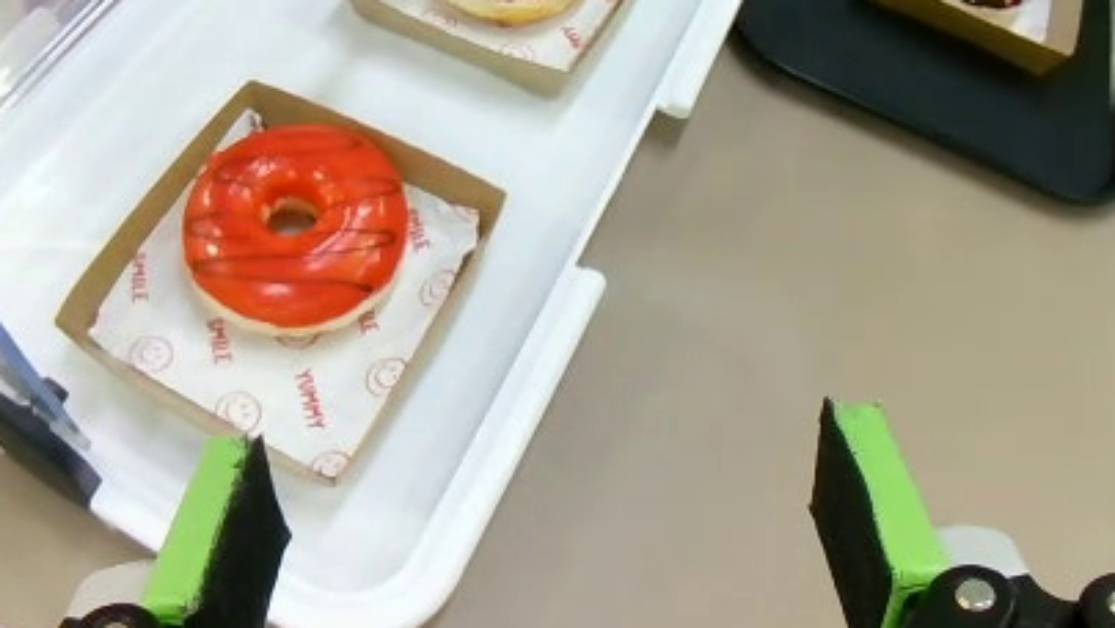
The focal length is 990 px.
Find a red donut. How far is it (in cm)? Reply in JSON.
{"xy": [298, 213], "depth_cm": 39.9}
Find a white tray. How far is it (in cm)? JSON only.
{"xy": [235, 6], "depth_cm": 50.3}
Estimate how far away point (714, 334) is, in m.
0.42
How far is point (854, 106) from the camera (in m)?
0.50
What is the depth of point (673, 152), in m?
0.48
